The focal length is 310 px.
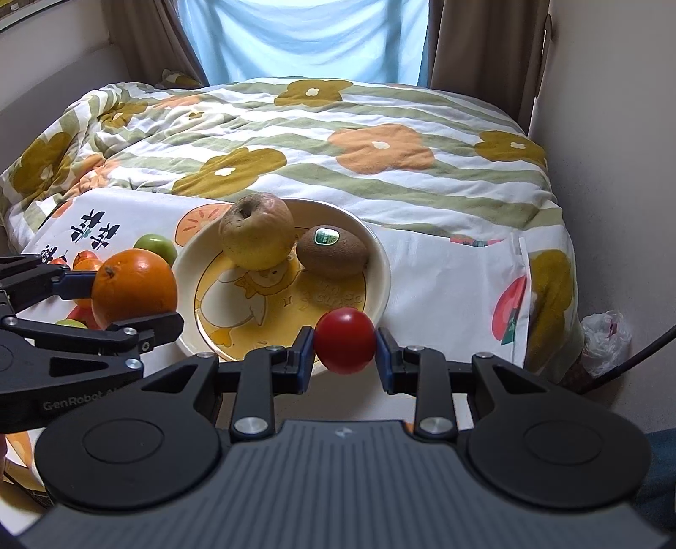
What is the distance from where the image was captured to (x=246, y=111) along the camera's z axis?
102.6 centimetres

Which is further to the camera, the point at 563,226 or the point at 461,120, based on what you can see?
the point at 461,120

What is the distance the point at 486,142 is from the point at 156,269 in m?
0.927

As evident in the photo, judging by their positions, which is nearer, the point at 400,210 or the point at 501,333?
the point at 501,333

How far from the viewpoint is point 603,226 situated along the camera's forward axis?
0.623 meters

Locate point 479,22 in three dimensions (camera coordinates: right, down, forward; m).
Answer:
(0.555, -0.954, 0.909)

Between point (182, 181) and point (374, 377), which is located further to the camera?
point (182, 181)

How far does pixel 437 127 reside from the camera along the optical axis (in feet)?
2.891

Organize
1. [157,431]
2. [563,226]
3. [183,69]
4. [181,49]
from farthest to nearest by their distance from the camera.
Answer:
[183,69] > [181,49] > [563,226] > [157,431]

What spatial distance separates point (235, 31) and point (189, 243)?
1576mm

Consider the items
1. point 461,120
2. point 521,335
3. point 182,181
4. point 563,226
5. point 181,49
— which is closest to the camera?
point 521,335

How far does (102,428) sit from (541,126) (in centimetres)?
140.5

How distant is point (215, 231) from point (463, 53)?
1282mm

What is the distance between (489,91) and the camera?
113.7 centimetres

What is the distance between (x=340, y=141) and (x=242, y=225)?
0.638 metres

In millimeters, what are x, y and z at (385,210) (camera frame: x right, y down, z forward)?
(91, -100, 641)

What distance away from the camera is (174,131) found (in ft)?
3.126

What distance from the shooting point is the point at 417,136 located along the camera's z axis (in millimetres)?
844

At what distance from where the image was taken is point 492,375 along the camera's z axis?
76 millimetres

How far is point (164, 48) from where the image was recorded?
1.276 metres

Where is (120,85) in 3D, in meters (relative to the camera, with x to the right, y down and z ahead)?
(-1.119, -0.880, 1.111)

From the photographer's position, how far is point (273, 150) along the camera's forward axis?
79.6 centimetres

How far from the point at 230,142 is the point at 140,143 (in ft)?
1.364
